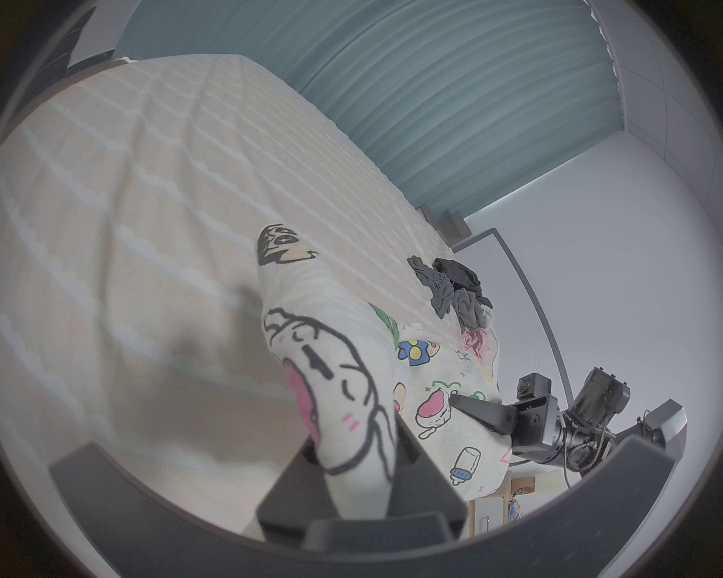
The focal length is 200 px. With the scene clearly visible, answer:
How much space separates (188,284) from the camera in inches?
5.78

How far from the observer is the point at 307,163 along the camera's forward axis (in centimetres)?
42.7

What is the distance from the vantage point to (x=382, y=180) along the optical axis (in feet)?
3.075

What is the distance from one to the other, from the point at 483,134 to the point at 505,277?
107.2 cm

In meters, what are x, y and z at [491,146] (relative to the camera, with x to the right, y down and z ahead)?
(0.999, -1.099, 1.109)

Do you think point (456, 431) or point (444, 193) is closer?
point (456, 431)

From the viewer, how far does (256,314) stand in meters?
0.192

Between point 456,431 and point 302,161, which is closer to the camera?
point 456,431

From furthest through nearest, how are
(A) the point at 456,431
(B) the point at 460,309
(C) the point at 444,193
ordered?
(C) the point at 444,193, (B) the point at 460,309, (A) the point at 456,431

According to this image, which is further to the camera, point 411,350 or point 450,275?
point 450,275

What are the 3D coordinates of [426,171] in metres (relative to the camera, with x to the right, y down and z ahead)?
(0.515, -0.927, 1.343)

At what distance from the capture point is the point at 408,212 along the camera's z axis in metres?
1.012

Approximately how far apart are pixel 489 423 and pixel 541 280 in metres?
1.446

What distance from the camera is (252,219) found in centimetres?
24.0

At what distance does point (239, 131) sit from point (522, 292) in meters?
1.609

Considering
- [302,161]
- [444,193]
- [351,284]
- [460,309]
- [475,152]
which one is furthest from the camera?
[444,193]

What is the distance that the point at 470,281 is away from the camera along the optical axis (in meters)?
0.859

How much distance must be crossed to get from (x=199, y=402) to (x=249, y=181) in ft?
0.999

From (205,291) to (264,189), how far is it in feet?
0.673

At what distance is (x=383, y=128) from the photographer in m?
1.076

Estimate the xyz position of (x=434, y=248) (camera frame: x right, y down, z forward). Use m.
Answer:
(0.434, -0.243, 1.104)

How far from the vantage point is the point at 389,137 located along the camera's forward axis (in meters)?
1.130

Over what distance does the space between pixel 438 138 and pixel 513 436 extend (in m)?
1.615
